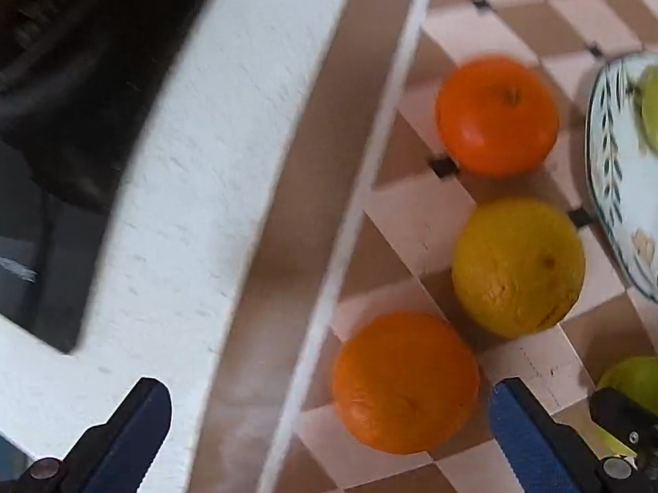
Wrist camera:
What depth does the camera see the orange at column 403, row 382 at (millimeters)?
153 mm
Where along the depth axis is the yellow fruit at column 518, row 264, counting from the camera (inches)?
5.7 in
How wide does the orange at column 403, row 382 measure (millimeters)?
60 mm
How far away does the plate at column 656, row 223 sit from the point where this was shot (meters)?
0.186 m
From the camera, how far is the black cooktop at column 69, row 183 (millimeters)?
217 mm
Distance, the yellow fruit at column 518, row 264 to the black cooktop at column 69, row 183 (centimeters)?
24.8 cm
